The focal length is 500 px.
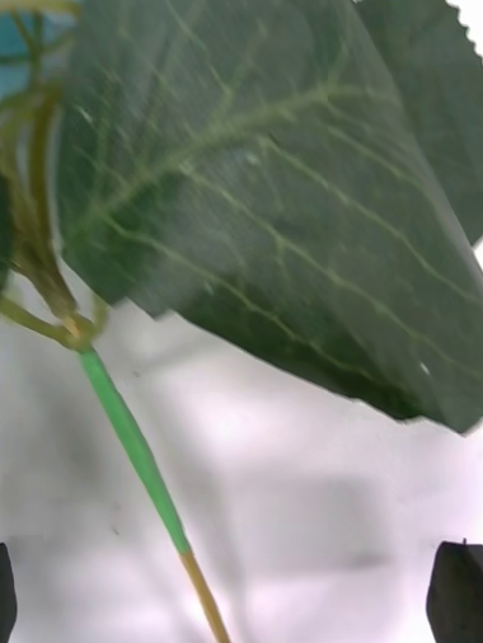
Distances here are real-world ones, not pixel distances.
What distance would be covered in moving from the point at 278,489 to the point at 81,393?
4.9cm

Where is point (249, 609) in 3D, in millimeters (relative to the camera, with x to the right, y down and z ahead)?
(2, 66, 115)

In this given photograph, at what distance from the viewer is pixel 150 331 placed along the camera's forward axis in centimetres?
10.6

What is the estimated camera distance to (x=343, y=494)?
11.5cm

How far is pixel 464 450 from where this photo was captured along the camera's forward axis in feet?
0.384

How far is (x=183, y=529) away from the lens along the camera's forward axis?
0.365 feet

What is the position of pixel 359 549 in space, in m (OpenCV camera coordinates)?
(0.027, 0.053, 0.117)

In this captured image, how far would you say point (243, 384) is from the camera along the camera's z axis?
0.359 ft

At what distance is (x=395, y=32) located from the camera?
0.100 m

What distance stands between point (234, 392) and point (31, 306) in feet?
0.152

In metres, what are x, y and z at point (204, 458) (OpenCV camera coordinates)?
(-0.008, 0.030, 0.110)

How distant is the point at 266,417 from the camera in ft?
0.364

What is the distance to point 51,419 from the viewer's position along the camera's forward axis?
10.5 cm

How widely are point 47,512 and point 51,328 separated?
41mm

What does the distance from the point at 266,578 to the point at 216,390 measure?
46 millimetres

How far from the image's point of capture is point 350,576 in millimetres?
117

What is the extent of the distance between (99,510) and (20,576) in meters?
0.023

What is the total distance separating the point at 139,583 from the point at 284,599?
0.110 feet
